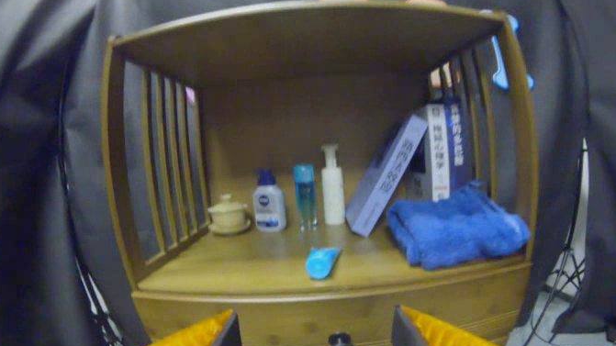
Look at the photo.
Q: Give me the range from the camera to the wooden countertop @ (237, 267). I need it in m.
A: around 0.424 metres
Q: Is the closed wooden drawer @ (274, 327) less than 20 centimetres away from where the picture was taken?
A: no
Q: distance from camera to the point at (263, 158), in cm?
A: around 68.3 centimetres
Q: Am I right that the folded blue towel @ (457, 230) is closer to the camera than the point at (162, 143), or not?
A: yes
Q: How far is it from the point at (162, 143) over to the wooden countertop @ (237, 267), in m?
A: around 0.285 metres
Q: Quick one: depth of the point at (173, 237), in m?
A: around 0.502 metres
